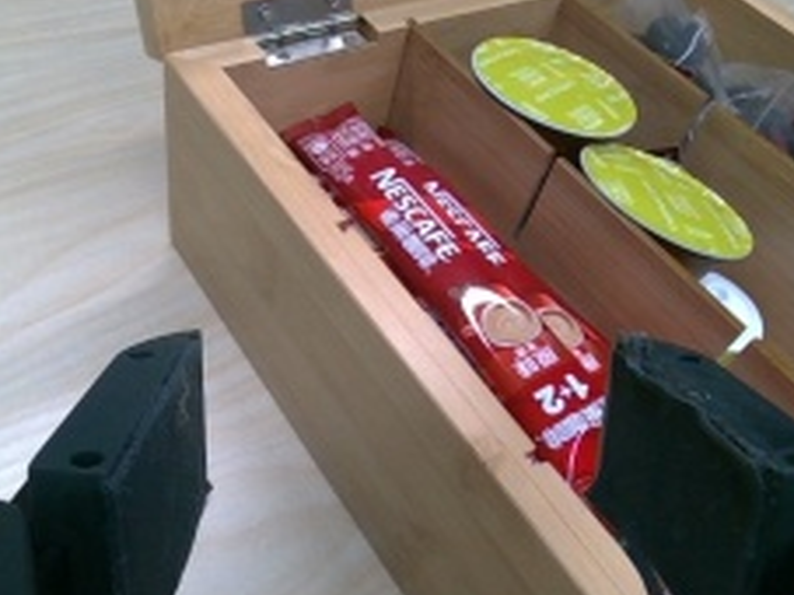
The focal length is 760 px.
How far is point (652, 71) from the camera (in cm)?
24.9
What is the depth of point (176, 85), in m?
0.211
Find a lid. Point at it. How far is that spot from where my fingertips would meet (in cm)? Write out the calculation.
Where the fingertips would meet: pixel (407, 403), depth ≈ 11.4 cm
Lid: pixel (666, 201), depth ≈ 20.7 cm
Ahead = object depth - fingertip depth = 20.7 - 11.4 = 9.3 cm
Right of the fingertips ≈ 7.9 cm
Down from the fingertips ≈ -4.9 cm
Straight-line distance = sqrt(ahead^2 + right^2 + down^2) = sqrt(9.3^2 + 7.9^2 + (-4.9)^2) = 13.1 cm
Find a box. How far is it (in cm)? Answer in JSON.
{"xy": [505, 561], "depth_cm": 15.3}
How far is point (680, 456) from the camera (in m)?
0.084
